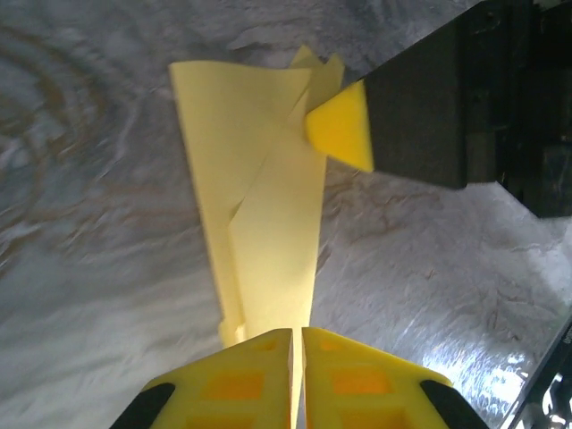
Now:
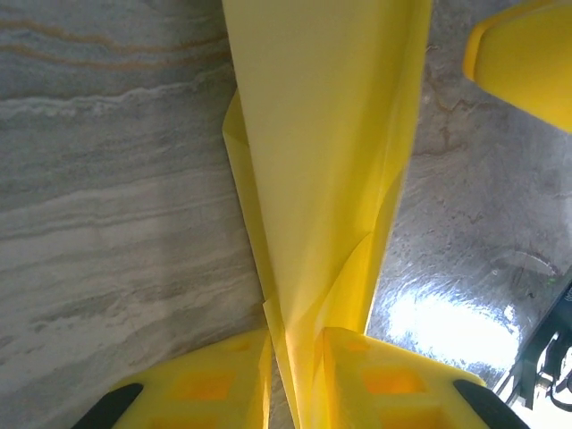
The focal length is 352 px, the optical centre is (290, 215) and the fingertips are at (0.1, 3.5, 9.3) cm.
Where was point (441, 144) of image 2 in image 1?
[382, 226]
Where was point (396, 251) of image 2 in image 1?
[360, 304]
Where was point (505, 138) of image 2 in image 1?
[442, 213]
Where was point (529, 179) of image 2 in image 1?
[478, 239]
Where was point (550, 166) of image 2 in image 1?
[499, 227]
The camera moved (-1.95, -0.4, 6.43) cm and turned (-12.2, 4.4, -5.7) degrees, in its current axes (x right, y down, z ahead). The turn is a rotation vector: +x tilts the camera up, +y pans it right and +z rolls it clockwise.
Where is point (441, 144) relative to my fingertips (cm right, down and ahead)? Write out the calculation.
Same point in image 1: (382, 226)
Lens distortion: small
Corrected for the turn = (382, 226) rotated by (12.2, -4.4, 5.7) degrees = (357, 159)
Disparity in x = 357 - 441 = -84 px
Pixels from centre = 357 - 290 = 67 px
Depth = (focal length · move right - pixels from centre · move ahead) / disparity = (352 · (-1.95) - 67 · 6.43) / (-84) = (-686.4 - 430.81) / (-84) = -1117.21 / (-84) = 13.3 cm
Right of the camera = (x - centre x) · depth / focal length = (441 - 290) · 13.3 / 352 = 5.7 cm
Down from the camera = (y - centre y) · depth / focal length = (144 - 215) · 13.3 / 352 = -2.7 cm
From the fingertips = (right, down, depth) - fingertips = (5.7, -2.7, 13.3) - (0.1, 3.5, 9.3) = (5.6, -6.2, 4.0) cm
Between the fingers? no
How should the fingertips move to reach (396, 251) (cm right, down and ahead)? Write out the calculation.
Same point in image 1: (360, 304)
Lens distortion: small
Corrected for the turn = (360, 304) rotated by (12.2, -4.4, 5.7) degrees = (325, 232)
Disparity in x = 325 - 396 = -71 px
Pixels from centre = 325 - 290 = 35 px
Depth = (focal length · move right - pixels from centre · move ahead) / disparity = (352 · (-1.95) - 35 · 6.43) / (-71) = (-686.4 - 225.05) / (-71) = -911.45 / (-71) = 12.8 cm
Right of the camera = (x - centre x) · depth / focal length = (396 - 290) · 12.8 / 352 = 3.9 cm
Down from the camera = (y - centre y) · depth / focal length = (251 - 215) · 12.8 / 352 = 1.3 cm
From the fingertips = (right, down, depth) - fingertips = (3.9, 1.3, 12.8) - (0.1, 3.5, 9.3) = (3.8, -2.2, 3.5) cm
Between the fingers? no
